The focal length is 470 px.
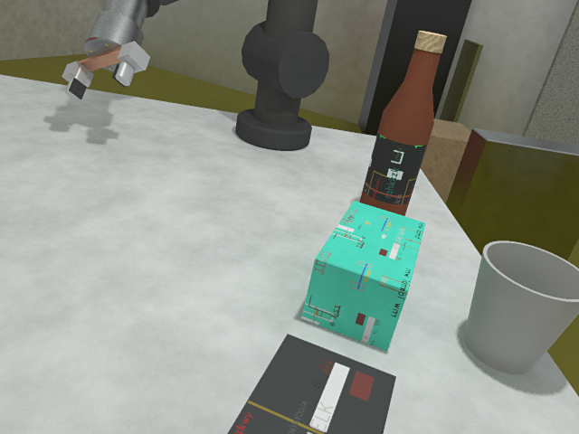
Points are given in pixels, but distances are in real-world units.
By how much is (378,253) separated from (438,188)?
6.449 ft

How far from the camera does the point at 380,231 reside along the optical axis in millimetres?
438

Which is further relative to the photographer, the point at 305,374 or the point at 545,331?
the point at 545,331

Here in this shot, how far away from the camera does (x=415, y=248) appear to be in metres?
0.421

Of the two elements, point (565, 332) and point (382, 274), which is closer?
point (382, 274)

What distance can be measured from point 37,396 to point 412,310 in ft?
1.031

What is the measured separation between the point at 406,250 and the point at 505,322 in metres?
0.096

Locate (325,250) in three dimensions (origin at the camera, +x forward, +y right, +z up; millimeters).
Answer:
(389, 30, -28)

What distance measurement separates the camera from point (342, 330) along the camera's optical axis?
0.394 m

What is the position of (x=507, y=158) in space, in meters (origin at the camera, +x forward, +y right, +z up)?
(1.503, 0.701, 0.188)

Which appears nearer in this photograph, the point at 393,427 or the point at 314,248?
the point at 393,427

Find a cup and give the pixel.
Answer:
(517, 311)

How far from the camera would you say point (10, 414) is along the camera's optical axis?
0.922ft

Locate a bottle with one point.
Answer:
(404, 131)

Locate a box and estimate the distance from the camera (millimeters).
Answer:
(364, 274), 367 millimeters

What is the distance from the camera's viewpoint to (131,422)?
290 millimetres

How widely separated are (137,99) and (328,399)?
0.819m

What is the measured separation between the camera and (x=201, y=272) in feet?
1.447

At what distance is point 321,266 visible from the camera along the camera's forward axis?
37.7cm

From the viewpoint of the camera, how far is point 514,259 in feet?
1.361
